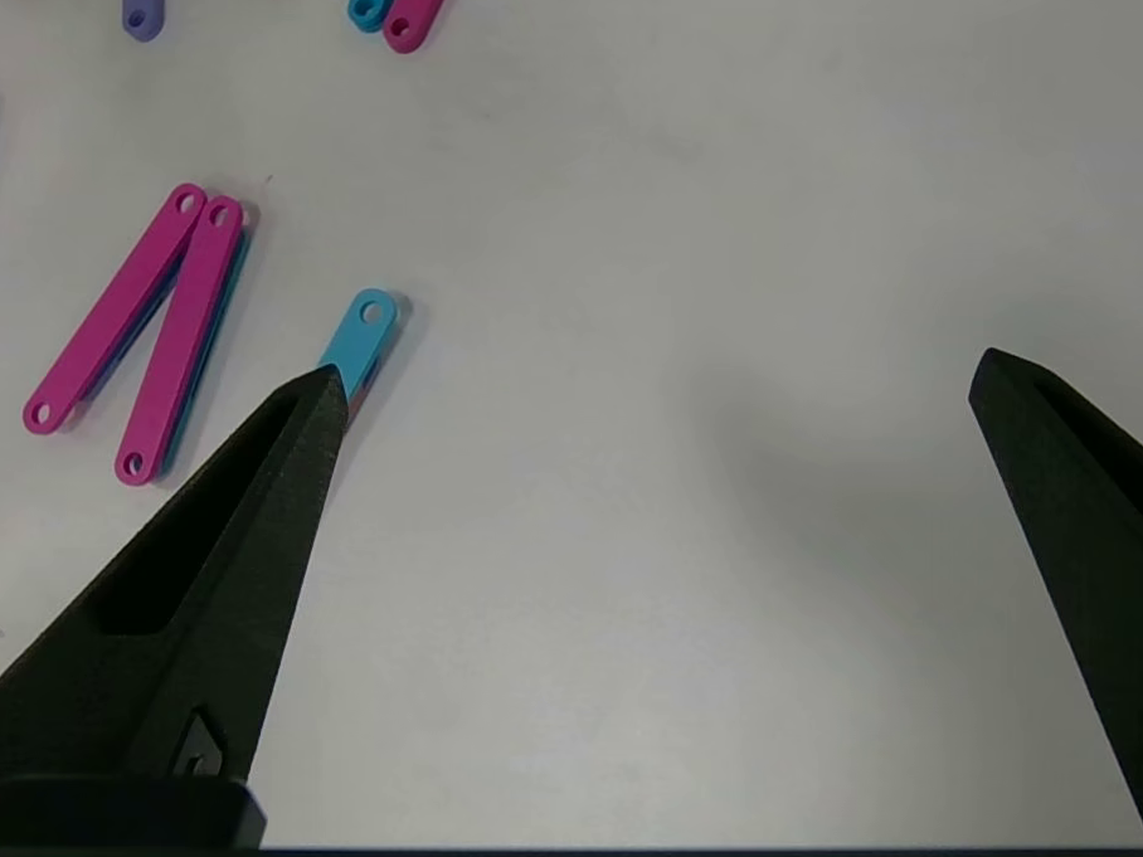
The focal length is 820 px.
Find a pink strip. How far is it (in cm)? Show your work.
Location: (134, 285)
Endpoints: (33, 432), (202, 188)
Size in pixels = √((202 − 33)² + (432 − 188)²) = 297 px
Real size ≈ 13.0 cm
Distance from the camera = focal length × real size / size in pixels = 820 × 13.0 / 297 = 35.9 cm
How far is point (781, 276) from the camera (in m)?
0.305
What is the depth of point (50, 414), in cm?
35.6
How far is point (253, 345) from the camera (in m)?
0.351
